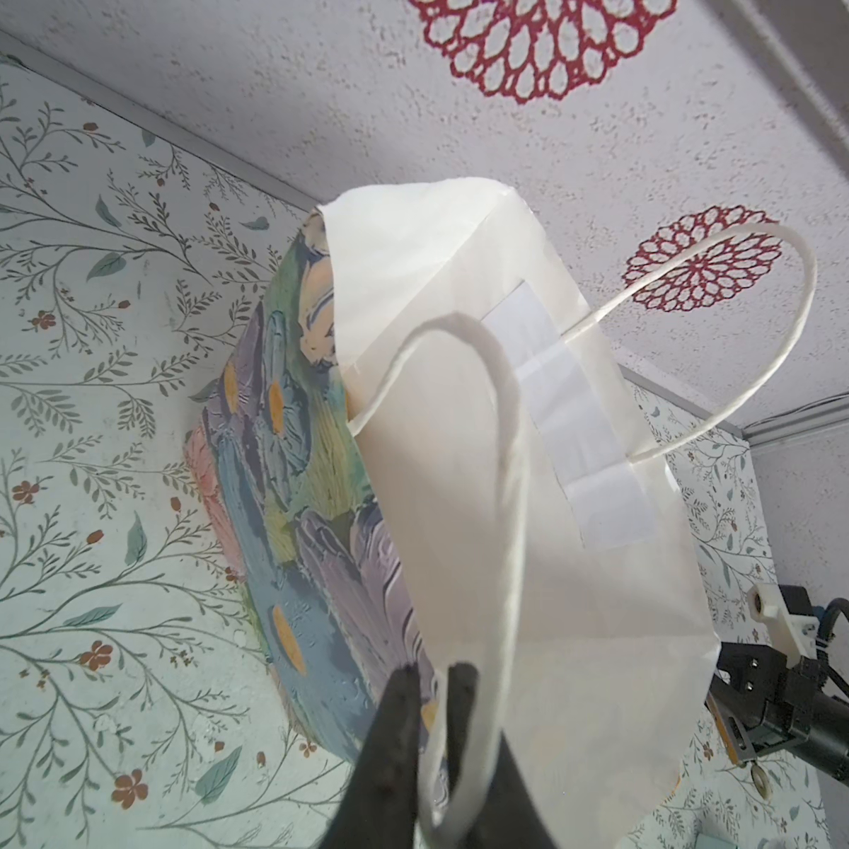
Operator: Determine whether the paper bag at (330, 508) is within 32 mm of the end-effector fingertips.
Robot: no
